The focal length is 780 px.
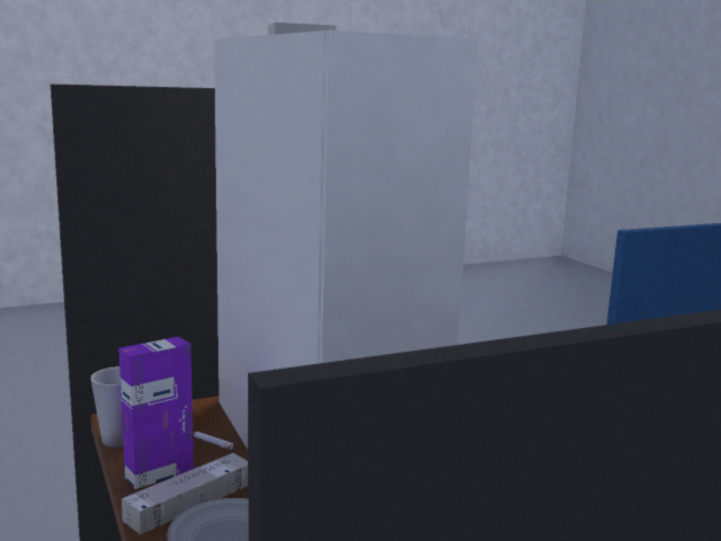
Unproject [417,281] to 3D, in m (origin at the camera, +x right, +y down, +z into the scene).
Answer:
(0.065, 0.012, 0.899)

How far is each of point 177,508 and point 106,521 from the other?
2.535 feet

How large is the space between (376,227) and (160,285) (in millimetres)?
868

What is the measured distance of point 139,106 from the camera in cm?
151.2

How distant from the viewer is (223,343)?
131.0cm

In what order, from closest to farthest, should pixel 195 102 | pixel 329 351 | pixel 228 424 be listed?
1. pixel 329 351
2. pixel 228 424
3. pixel 195 102

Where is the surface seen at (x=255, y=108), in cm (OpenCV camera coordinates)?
(-13.9, -21.4, 104.0)

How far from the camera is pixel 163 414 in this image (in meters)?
1.088

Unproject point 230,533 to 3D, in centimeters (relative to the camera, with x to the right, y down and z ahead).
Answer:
(-16.3, 32.9, 98.4)

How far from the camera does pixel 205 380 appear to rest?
1705 millimetres

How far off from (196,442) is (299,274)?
44.5 cm

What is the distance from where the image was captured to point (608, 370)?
44.3cm

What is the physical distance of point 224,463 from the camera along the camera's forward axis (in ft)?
3.592

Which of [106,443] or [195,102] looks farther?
[195,102]

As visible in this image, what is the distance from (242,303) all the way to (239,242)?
0.091m

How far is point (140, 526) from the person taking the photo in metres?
0.980

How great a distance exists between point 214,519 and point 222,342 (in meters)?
0.368

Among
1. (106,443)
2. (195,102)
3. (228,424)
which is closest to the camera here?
(106,443)

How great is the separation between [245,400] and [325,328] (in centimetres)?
38.5

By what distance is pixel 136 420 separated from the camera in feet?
3.494

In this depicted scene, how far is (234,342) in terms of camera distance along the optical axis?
4.055ft

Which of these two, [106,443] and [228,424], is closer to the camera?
[106,443]
